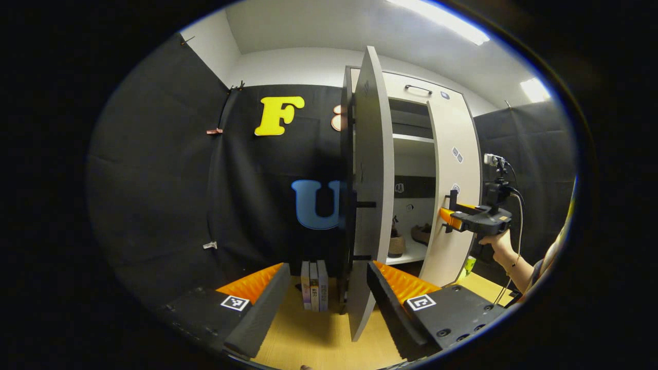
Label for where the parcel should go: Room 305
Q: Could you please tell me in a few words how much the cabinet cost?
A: Sorry, the photo can't show that.
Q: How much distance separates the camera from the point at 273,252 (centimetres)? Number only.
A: 89.7
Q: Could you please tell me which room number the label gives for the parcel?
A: The label gives room 305 for the parcel.
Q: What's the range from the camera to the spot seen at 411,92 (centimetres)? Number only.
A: 45.5
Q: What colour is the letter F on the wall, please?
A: The letter F is yellow.
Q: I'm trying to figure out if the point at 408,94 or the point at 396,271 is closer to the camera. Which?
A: point at 396,271
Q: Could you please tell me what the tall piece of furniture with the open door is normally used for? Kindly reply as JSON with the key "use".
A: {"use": "storing things"}
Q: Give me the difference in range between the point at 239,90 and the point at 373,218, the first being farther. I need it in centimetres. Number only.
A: 57.0
